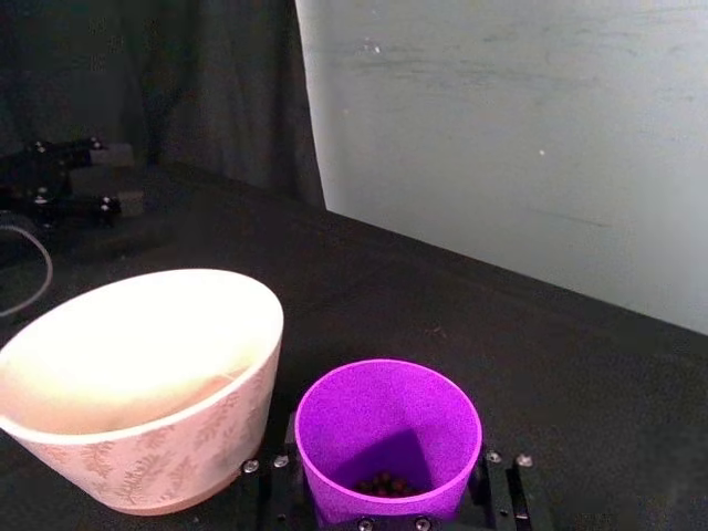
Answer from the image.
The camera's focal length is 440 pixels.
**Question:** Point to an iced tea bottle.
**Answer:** I don't see the iced tea bottle anywhere in the frame.

